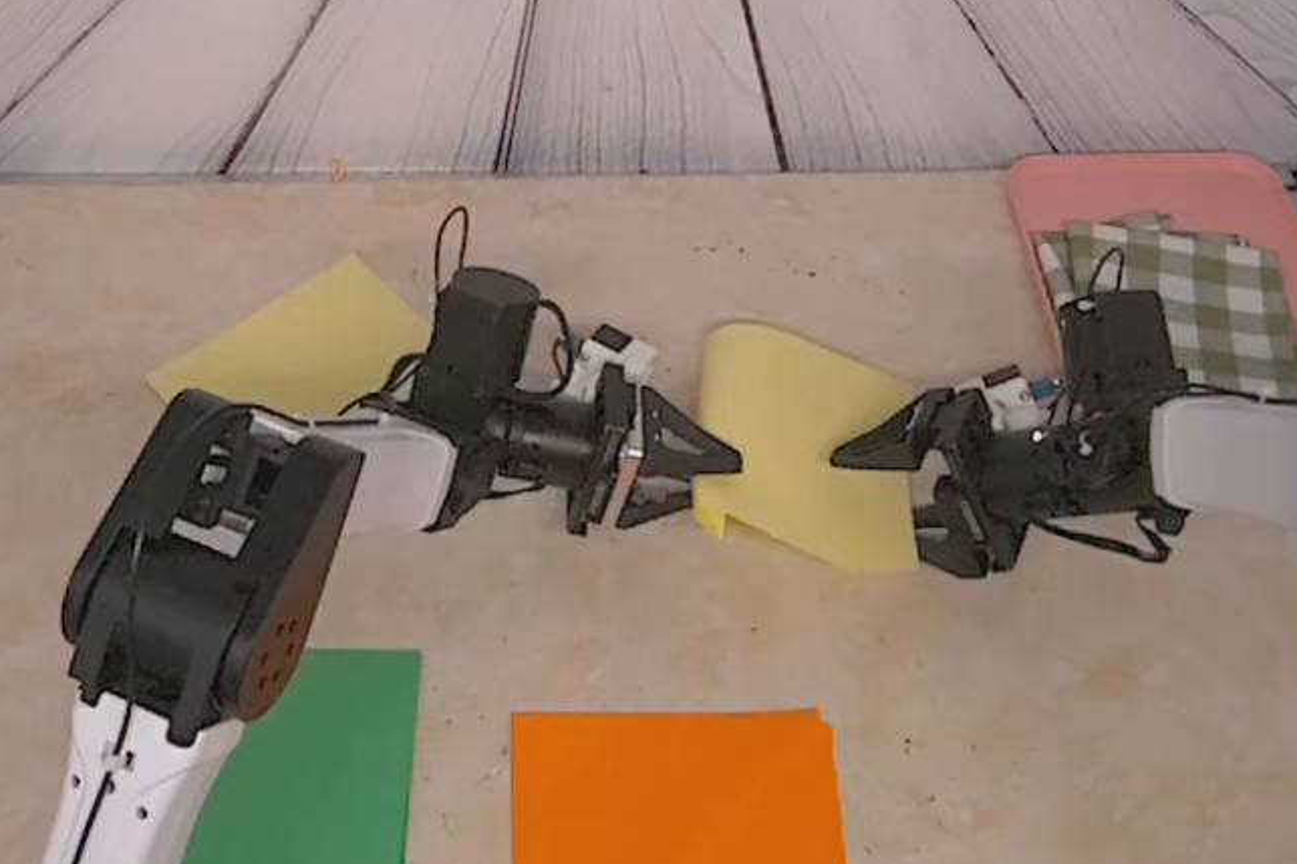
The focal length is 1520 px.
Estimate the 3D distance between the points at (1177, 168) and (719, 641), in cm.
59.0
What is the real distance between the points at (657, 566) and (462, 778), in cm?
19.2
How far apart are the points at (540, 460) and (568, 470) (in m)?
0.019
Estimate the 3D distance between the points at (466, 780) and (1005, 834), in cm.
32.0
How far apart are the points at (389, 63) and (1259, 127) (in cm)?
70.9
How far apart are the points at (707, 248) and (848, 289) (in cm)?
11.3
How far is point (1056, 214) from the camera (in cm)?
119.9
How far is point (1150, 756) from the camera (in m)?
0.929
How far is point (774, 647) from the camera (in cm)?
97.1
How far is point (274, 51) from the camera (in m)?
1.182
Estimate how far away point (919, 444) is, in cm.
94.1
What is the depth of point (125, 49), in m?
1.178
